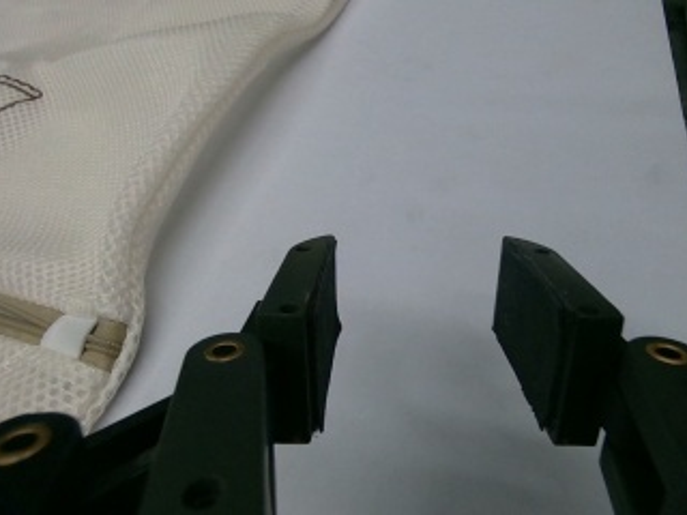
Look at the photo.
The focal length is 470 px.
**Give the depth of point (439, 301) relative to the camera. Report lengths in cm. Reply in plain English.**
The camera sees point (439, 301) at a depth of 15.8 cm.

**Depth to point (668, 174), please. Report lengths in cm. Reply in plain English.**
Point (668, 174) sits 16.8 cm from the camera.

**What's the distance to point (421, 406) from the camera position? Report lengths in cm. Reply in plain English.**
From the look of it, point (421, 406) is 13.8 cm from the camera.

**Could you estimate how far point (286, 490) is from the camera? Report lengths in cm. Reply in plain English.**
The estimated depth of point (286, 490) from the camera is 13.2 cm.

